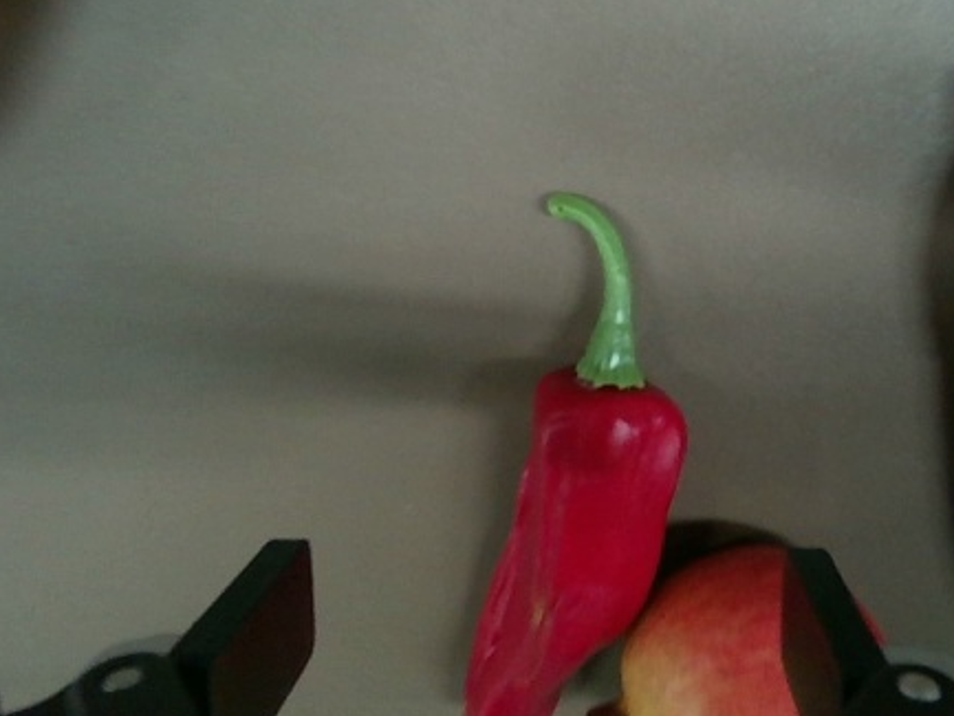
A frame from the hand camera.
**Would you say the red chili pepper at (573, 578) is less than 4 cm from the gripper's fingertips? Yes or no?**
no

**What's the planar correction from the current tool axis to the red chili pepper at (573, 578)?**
0.3 cm right / 2.1 cm down

